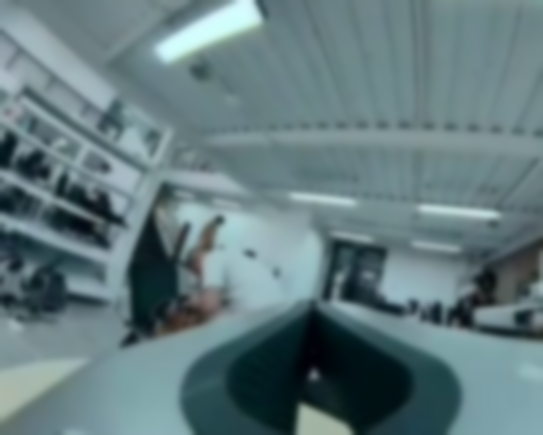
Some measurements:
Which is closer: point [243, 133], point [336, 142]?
point [336, 142]
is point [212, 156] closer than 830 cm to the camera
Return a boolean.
True
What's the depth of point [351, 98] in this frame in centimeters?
199
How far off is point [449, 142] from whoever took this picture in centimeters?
180
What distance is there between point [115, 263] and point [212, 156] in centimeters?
242
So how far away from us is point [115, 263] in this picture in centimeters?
300
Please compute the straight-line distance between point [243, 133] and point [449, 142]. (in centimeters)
273
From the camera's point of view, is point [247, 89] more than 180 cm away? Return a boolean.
True
